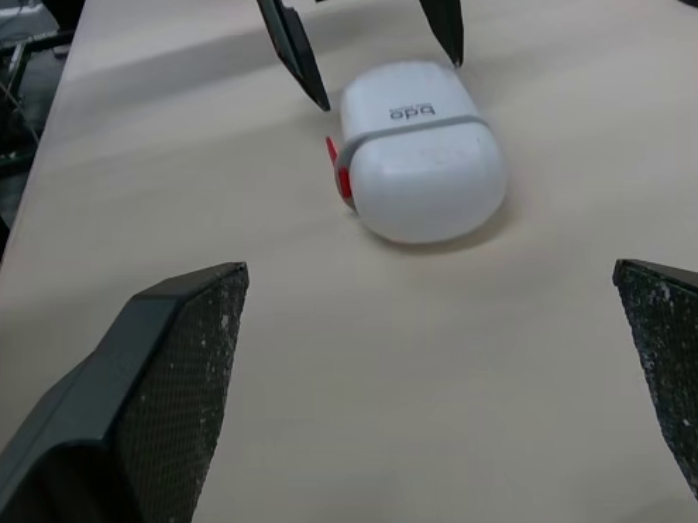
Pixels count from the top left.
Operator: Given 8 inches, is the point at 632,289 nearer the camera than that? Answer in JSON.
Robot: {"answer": true}
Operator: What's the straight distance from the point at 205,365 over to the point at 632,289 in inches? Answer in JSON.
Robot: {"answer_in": 2.9}
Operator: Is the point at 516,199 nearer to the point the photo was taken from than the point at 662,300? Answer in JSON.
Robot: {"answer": false}
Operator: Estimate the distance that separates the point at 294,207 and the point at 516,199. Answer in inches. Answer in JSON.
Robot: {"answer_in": 4.0}
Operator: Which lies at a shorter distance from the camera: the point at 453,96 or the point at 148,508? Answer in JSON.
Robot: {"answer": "point at 148,508"}
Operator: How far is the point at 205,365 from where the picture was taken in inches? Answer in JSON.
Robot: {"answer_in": 3.2}
